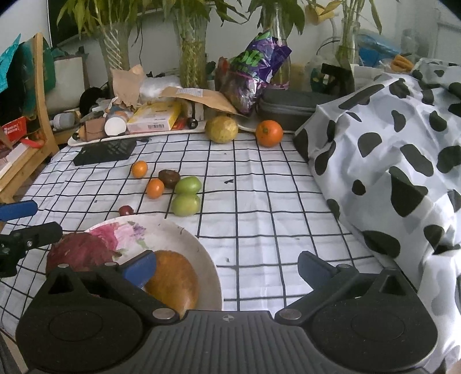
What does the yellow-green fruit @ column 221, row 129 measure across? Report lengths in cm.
6

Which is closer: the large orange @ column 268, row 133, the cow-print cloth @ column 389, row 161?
cow-print cloth

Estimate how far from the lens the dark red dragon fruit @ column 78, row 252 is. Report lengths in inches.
6

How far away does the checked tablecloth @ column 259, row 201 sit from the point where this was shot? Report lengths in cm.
29

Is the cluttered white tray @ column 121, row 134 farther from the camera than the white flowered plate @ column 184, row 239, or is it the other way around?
cluttered white tray

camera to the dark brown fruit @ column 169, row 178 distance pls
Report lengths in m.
0.31

